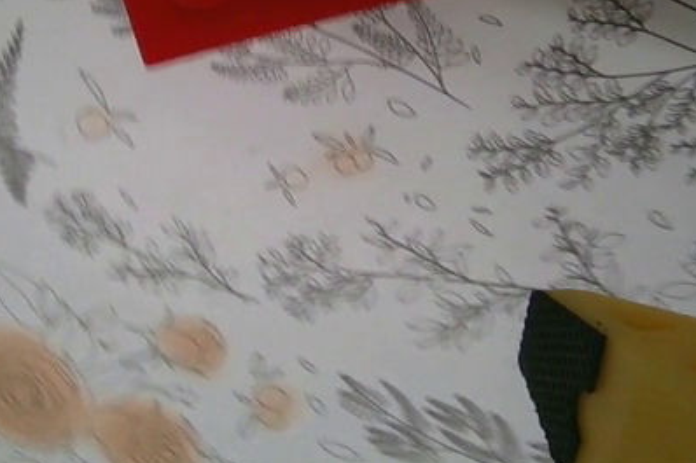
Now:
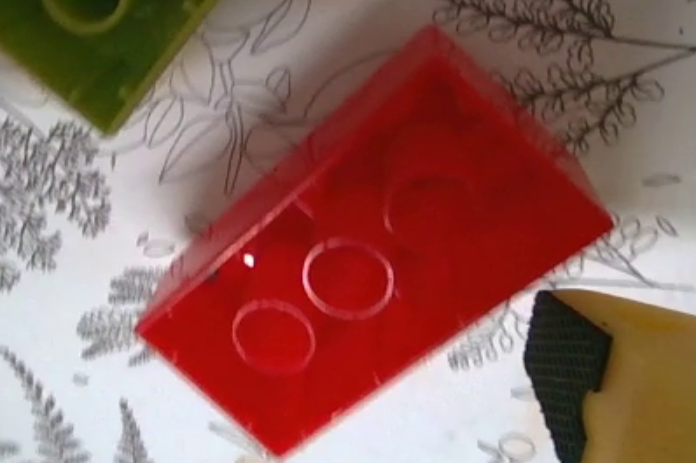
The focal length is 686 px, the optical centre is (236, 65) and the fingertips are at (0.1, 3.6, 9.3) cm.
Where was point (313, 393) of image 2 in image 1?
[200, 29]
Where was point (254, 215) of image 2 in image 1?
out of view
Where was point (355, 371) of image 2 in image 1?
[239, 23]
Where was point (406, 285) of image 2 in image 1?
out of view
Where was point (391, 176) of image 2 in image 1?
out of view
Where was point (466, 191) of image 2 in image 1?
out of view
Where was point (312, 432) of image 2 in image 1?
[183, 57]
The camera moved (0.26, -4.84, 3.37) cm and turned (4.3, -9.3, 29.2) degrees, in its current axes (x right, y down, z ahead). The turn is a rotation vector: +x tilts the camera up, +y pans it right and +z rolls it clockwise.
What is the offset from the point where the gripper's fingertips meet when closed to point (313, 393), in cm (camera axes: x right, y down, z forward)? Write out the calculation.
Same point in image 1: (200, 29)
Lens distortion: small
Corrected for the turn = (200, 29) rotated by (-4.3, 9.3, -29.2) degrees = (307, 73)
Shift in y = 73 - 393 = -320 px
Pixels from centre = 73 - 65 = 8 px
Depth = (focal length · move down - pixels from centre · move ahead) / shift = (686 · (-4.84) - 8 · 3.37) / (-320) = (-3320.24 - 26.96) / (-320) = -3347.2 / (-320) = 10.5 cm
Right of the camera = (x - centre x) · depth / focal length = (313 - 236) · 10.5 / 686 = 1.2 cm
Down from the camera = (y - centre y) · depth / focal length = (393 - 65) · 10.5 / 686 = 5.0 cm
From the fingertips = (right, down, depth) - fingertips = (1.2, 5.0, 10.5) - (0.1, 3.6, 9.3) = (1.1, 1.4, 1.2) cm
Is that point where the fingertips would close? no
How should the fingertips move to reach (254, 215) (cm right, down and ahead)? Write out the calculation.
Same point in image 1: out of view, so can't triangulate
Depth ≈ 10.0 cm
Right of the camera = (x - centre x) · depth / focal length = (254 - 236) · 10.0 / 686 = 0.3 cm
Down from the camera = (y - centre y) · depth / focal length = (215 - 65) · 10.0 / 686 = 2.2 cm
From the fingertips = (right, down, depth) - fingertips = (0.3, 2.2, 10.0) - (0.1, 3.6, 9.3) = (0.2, -1.4, 0.7) cm
Is that point where the fingertips would close? maybe
